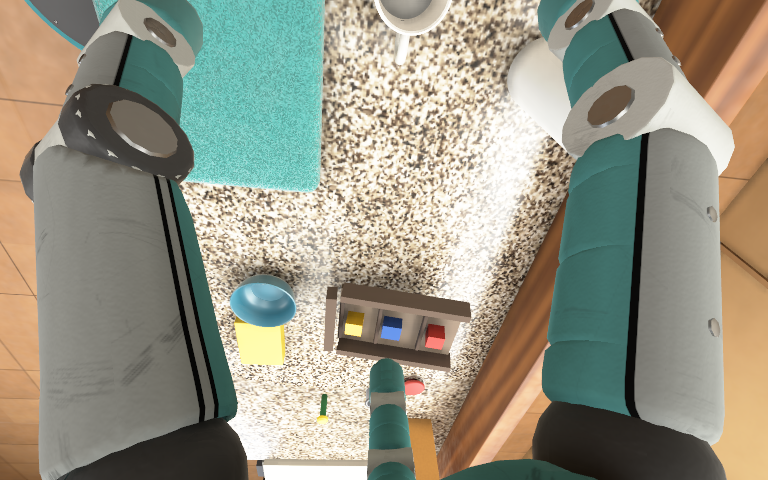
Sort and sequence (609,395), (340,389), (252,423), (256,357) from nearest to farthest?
1. (609,395)
2. (256,357)
3. (340,389)
4. (252,423)

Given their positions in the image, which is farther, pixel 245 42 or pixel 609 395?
pixel 245 42

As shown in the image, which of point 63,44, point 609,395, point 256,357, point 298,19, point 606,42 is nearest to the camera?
point 609,395

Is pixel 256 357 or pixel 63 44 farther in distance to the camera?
pixel 63 44

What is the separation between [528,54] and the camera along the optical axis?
17.76 inches

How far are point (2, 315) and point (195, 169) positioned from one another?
7.924ft

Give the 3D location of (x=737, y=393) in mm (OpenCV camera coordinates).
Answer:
(1584, 688, 1645)

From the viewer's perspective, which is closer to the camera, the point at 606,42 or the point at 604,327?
the point at 604,327

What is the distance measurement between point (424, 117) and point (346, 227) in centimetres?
22.7

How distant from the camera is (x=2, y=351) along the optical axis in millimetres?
2195

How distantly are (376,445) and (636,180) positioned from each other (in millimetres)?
140

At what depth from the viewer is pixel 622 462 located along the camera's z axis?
36 mm

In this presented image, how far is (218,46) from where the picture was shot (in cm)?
42.2

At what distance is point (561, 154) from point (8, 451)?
446.4cm

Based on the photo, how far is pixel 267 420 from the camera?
1033 millimetres

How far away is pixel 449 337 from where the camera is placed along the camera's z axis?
0.695 m

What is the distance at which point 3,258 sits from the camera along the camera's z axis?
1.773 m

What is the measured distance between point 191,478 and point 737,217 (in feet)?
7.725

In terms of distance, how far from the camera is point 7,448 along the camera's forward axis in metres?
2.923

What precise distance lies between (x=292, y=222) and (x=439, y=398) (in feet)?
2.183

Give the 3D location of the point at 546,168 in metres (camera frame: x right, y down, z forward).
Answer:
(0.259, -0.114, 0.584)

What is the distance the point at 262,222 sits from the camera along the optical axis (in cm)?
62.6

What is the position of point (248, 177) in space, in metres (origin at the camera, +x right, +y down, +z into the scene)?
(-0.193, -0.089, 0.524)
